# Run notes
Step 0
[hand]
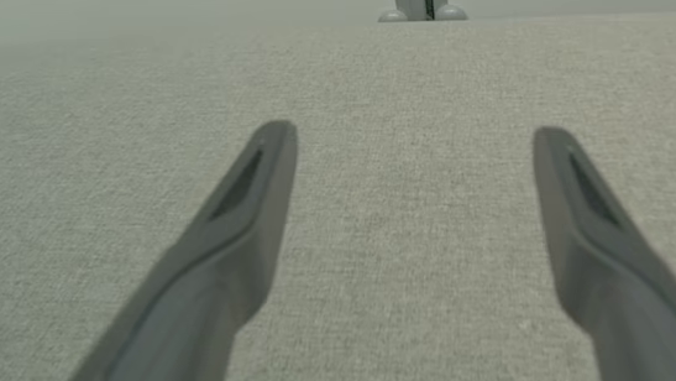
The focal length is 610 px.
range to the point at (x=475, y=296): 8 inches.
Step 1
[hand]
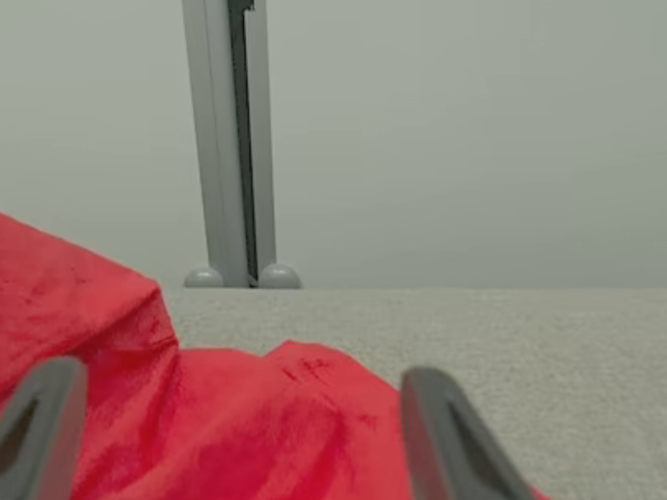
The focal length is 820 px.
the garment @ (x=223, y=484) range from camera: 9 inches.
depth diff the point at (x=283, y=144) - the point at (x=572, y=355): 13 inches.
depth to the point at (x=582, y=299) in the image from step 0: 3 inches.
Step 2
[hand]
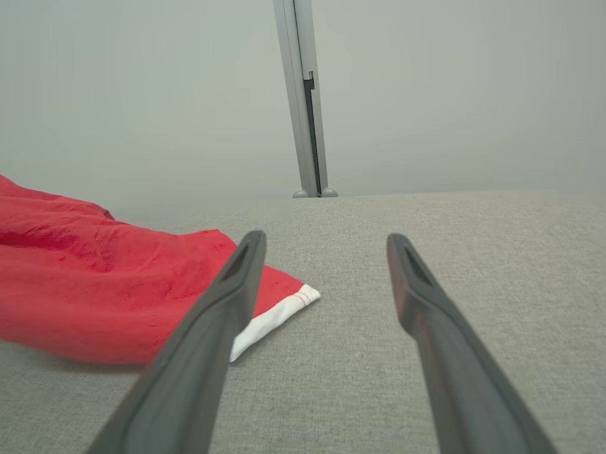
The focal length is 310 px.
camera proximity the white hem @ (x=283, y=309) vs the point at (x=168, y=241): The white hem @ (x=283, y=309).
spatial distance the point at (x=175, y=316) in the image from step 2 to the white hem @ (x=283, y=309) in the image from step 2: 3 inches.
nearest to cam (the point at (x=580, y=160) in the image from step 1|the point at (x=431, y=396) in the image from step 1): The point at (x=431, y=396) in the image from step 1.
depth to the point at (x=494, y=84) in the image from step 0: 12 inches.
